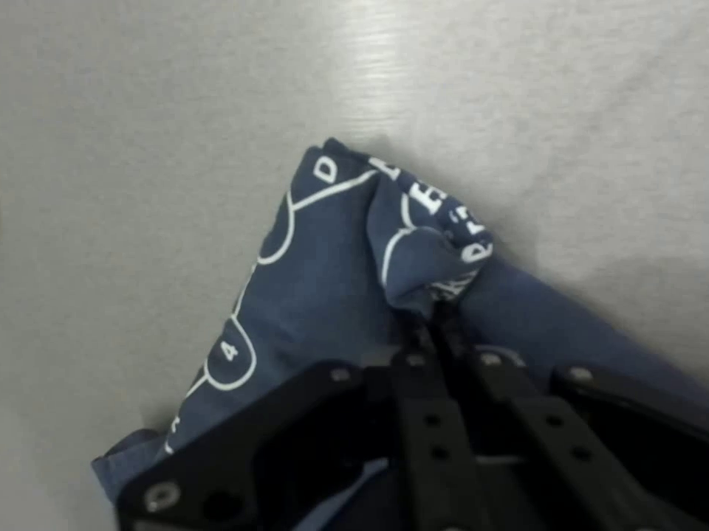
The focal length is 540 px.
How far does the shirt near (316, 296) lie from the point of view of this shot?
(1) 4.8 centimetres
(2) 32.9 centimetres
(3) 9.1 centimetres
(4) 17.3 centimetres
Answer:
4
Quick one: the spot at pixel (699, 349) or the spot at pixel (121, 119), which is farther out from the camera?
(1) the spot at pixel (121, 119)
(2) the spot at pixel (699, 349)
Answer:
1
What's the distance from my viewpoint to the spot at pixel (241, 228)?
(1) 11.6 centimetres
(2) 20.9 centimetres
(3) 37.6 centimetres
Answer:
2
From this vantage point, how far off is the spot at pixel (40, 157)?
(1) 24.5 centimetres
(2) 14.2 centimetres
Answer:
1
Is the camera more than 20 centimetres away from the spot at pixel (649, 503)?
(1) Yes
(2) No
Answer:
2
Compute the depth of the spot at pixel (336, 67) in camera coordinates.
(1) 41.1 centimetres
(2) 27.0 centimetres
(3) 17.7 centimetres
(4) 11.7 centimetres
Answer:
3
distance the spot at pixel (121, 119) and the shirt near (316, 296)
(1) 25.8 centimetres
(2) 12.0 centimetres
(3) 119.8 centimetres
(4) 55.6 centimetres
Answer:
2
Measure the spot at pixel (336, 67) to the spot at pixel (699, 349), straight line.
(1) 19.0 centimetres
(2) 13.5 centimetres
Answer:
2
